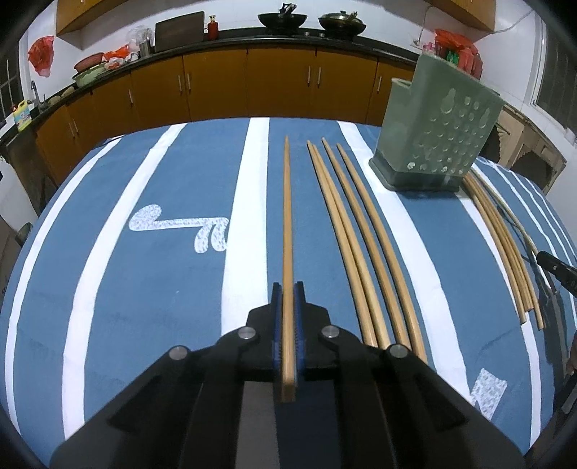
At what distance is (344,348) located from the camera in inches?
2.62

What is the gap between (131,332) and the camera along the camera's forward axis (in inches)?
4.19

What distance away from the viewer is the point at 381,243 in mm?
163

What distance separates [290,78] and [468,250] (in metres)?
1.281

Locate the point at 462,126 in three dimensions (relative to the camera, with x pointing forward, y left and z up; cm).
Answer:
(14.7, -17.2, 10.8)

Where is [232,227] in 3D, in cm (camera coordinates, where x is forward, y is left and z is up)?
(16.6, 4.3, 0.6)

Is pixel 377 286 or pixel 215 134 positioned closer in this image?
pixel 377 286

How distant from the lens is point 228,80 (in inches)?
39.98

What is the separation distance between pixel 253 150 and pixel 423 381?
0.252m

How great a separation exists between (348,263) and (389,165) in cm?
12.4

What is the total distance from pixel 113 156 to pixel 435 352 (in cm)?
42.8

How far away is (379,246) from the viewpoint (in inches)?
6.42

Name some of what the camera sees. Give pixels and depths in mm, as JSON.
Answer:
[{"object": "blue-and-white striped tablecloth", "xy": [144, 289], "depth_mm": 127}, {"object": "green perforated utensil holder", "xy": [436, 130], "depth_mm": 153}]

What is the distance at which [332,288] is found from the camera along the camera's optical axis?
0.138m

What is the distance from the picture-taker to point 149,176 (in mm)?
207

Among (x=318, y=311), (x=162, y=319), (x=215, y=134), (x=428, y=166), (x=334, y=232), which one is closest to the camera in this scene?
(x=318, y=311)

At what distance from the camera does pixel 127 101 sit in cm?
96.6

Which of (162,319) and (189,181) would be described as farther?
(189,181)
